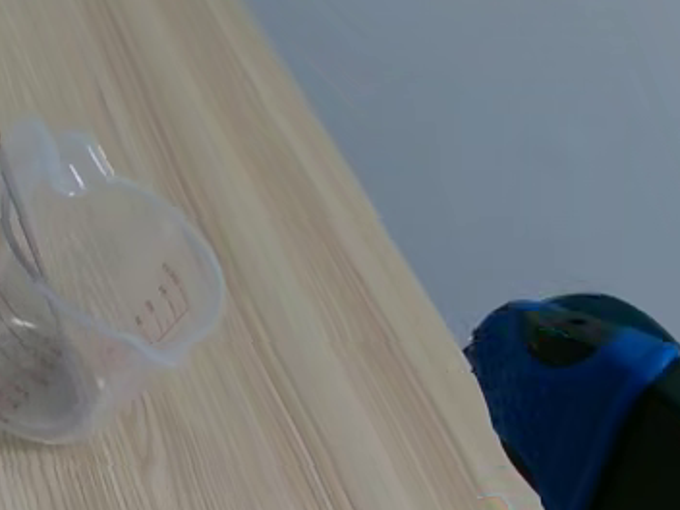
Which is nearer in depth, pixel (55,431) or pixel (140,422)?
Answer:
Pixel (55,431)
Identify whichever of pixel (136,18) and pixel (294,22) lies farther from the camera.
Answer:
Pixel (294,22)
What's the depth to pixel (368,325)?
Answer:
0.530m
So how far away from us is pixel (201,10) in this picture?
Answer:
0.737m
What distance is pixel (182,56) from the camera at?
Answer:
0.637m
